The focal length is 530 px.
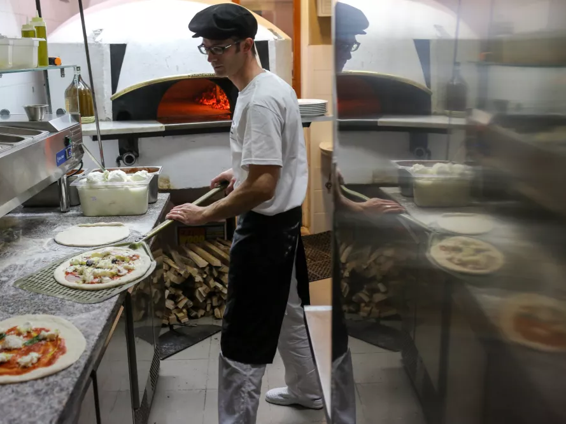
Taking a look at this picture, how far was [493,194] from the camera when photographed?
11.0 inches

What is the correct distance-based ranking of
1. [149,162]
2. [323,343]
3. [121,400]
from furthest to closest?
[149,162] → [121,400] → [323,343]

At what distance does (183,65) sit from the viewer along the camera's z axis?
3444 mm

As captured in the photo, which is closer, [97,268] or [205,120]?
[97,268]

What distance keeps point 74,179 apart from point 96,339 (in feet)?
4.66

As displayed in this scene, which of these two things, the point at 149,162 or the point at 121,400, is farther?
the point at 149,162

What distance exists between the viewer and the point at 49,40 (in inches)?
132

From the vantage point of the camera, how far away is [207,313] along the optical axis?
11.6ft

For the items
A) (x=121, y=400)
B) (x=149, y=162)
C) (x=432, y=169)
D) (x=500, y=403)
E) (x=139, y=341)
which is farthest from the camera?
(x=149, y=162)

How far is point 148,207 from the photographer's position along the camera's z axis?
2.60 m

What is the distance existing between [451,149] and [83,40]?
137 inches

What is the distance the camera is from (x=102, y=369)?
1.53 meters

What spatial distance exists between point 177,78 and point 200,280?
131cm

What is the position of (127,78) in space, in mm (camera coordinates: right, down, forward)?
(-999, -860, 3396)

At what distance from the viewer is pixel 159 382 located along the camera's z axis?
2.78 meters

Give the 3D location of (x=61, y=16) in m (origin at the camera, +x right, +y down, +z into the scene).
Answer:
(-1.67, -1.48, 3.98)

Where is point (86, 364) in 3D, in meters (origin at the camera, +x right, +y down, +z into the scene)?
(-0.47, 0.37, 1.27)

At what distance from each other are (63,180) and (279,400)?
4.90 ft

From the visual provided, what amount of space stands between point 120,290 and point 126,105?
205 cm

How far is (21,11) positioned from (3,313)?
93.2 inches

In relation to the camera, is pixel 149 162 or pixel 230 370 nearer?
pixel 230 370

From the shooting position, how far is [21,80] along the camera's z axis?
3.11 metres

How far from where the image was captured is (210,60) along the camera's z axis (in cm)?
210
